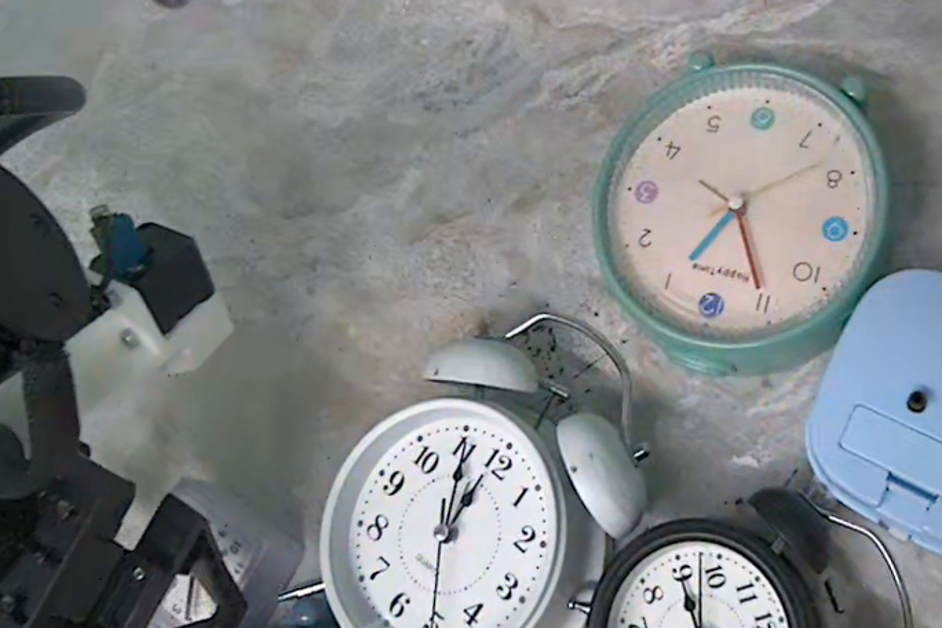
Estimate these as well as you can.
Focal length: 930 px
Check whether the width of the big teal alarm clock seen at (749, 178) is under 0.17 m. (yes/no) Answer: Yes.
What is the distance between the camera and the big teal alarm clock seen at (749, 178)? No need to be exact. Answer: 39 cm or so.
